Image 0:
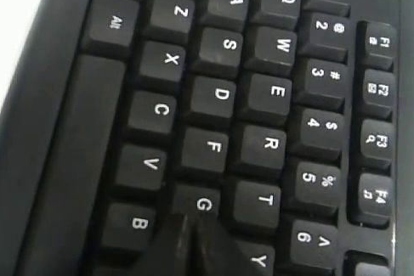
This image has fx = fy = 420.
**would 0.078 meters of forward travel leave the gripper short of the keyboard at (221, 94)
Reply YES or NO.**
NO

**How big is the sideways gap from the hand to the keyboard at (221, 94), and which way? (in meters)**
right: 0.010 meters

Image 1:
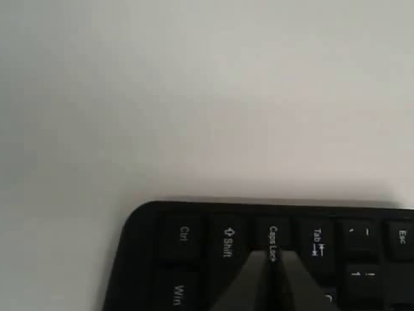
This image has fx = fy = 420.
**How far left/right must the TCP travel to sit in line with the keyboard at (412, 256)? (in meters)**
right: 0.062 meters

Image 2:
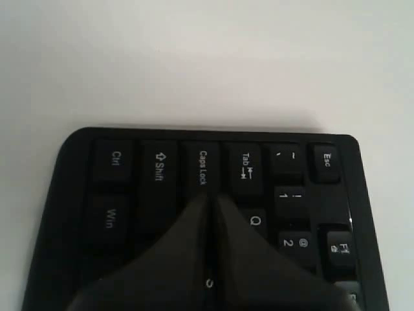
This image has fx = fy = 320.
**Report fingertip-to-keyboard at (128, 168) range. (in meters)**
0.043 meters

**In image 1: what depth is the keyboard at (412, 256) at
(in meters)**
0.181 meters

